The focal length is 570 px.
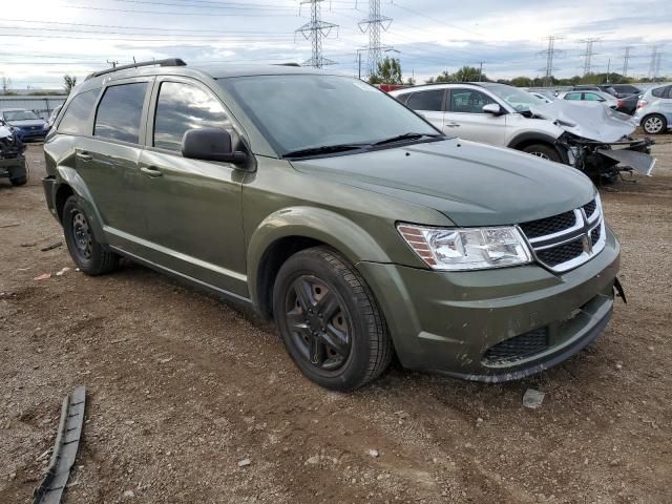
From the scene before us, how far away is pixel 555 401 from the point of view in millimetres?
2979

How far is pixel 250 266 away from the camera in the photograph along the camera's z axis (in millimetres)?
3303

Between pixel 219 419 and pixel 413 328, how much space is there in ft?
3.75

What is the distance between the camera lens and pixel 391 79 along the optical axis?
57.3 meters

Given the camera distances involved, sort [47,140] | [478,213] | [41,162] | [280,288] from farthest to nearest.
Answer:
[41,162] > [47,140] > [280,288] > [478,213]

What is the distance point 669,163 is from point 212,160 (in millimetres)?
11623

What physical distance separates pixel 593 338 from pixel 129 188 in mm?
3256

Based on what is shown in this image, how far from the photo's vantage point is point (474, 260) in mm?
2518

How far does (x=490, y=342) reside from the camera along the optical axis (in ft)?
8.30

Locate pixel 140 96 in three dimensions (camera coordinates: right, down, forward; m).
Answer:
(-1.45, -1.16, 4.22)

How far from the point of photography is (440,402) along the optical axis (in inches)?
119

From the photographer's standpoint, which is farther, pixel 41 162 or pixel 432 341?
pixel 41 162

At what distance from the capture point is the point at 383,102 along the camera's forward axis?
165 inches

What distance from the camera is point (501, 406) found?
2.97 metres

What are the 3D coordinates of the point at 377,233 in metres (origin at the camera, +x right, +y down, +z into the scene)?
(0.19, -0.09, 2.66)

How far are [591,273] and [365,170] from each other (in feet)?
4.07

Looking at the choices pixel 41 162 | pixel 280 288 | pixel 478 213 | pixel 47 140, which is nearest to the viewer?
pixel 478 213

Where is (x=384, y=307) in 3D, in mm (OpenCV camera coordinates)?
(229, 258, 2664)

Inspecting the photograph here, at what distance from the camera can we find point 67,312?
4.53 meters

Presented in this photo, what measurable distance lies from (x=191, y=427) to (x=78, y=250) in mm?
3205

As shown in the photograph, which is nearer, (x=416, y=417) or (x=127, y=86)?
(x=416, y=417)

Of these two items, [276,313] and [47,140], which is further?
[47,140]

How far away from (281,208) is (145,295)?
90.4 inches
